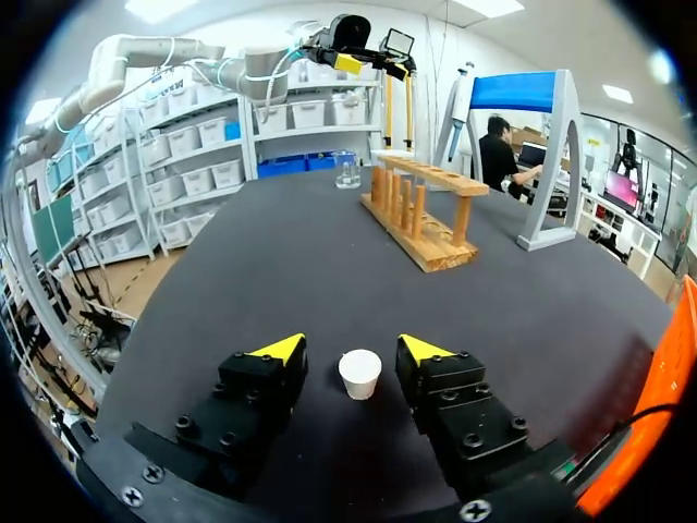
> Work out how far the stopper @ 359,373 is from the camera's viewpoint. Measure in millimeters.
103 mm
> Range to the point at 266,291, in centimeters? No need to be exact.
20 cm
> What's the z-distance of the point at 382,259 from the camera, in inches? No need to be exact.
10 in
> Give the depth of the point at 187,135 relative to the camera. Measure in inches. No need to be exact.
56 in
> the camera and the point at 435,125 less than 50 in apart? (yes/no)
no
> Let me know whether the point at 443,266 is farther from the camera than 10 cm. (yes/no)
yes
